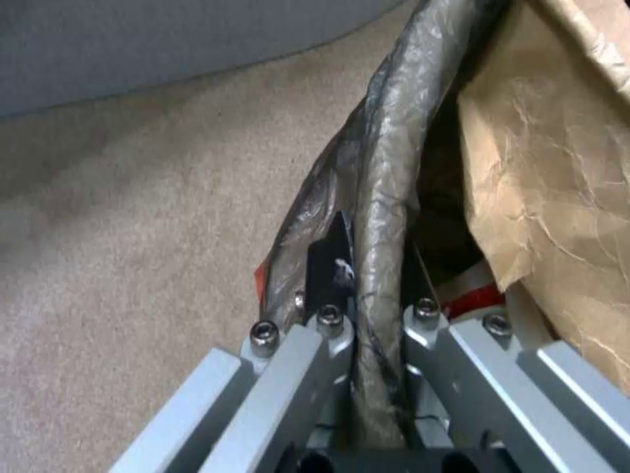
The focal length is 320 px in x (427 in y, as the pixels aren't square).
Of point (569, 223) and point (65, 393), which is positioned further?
point (65, 393)

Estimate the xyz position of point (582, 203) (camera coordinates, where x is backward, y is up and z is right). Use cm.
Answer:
(-12.4, 1.1, 10.6)

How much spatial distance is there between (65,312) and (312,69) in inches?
15.72

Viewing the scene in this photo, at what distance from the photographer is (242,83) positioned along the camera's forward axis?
455mm

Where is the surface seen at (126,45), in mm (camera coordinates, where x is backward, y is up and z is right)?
(-380, 175, -224)

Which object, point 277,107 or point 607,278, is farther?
point 277,107

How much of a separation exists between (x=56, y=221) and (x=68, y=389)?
162mm

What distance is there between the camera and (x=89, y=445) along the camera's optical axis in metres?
0.36

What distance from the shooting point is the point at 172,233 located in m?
0.41

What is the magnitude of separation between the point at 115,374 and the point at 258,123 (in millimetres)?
296

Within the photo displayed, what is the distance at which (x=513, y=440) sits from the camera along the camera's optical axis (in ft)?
0.21

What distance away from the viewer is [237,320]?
1.291 ft

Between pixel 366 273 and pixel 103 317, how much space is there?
406 mm

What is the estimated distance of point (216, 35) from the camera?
0.39 metres

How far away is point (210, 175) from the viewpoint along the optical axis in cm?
43.0

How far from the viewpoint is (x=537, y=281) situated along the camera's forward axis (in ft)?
0.46

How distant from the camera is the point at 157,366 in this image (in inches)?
14.94

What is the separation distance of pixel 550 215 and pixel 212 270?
1.172 feet

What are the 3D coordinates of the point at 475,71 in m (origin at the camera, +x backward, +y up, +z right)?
(-0.137, 0.054, 0.070)

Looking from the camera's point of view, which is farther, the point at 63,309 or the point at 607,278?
the point at 63,309
